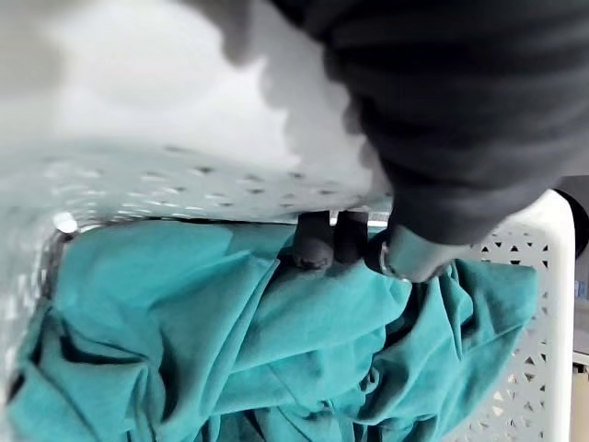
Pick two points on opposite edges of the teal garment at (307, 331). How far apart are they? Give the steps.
Physical size ≈ 24.6 cm
Endpoints: (29, 331), (520, 331)
Size in the image = 520 − 29 = 491 px
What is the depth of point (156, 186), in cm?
8.7
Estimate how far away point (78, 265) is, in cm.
12.0
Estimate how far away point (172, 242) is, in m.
0.120
